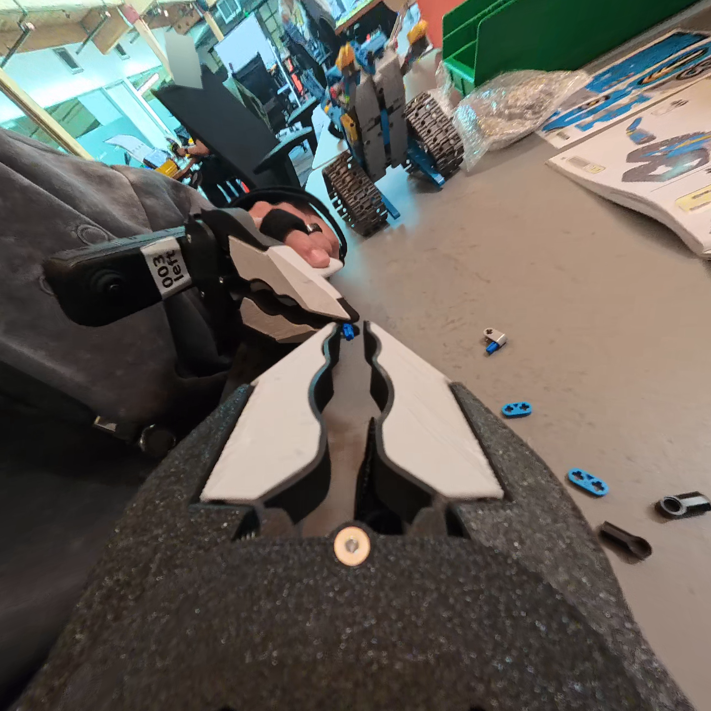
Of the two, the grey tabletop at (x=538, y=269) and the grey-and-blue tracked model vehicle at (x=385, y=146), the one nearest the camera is the grey tabletop.
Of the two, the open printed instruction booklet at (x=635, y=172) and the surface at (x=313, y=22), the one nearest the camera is the open printed instruction booklet at (x=635, y=172).
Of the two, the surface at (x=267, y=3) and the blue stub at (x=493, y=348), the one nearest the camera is the blue stub at (x=493, y=348).
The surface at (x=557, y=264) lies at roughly 22.7 centimetres from the camera.
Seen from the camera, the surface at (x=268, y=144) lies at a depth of 129.4 centimetres.
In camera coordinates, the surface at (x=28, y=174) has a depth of 24.2 centimetres.
